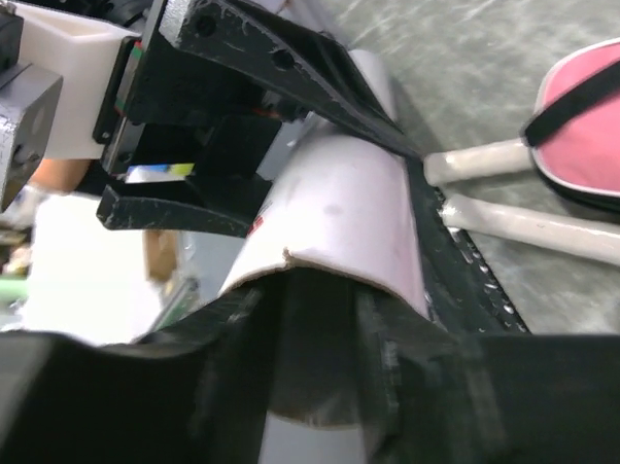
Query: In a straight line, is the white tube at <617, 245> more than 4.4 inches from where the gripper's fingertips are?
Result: yep
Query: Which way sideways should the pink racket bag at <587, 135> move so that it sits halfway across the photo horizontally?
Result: left
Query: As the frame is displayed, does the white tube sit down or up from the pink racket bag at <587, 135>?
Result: down
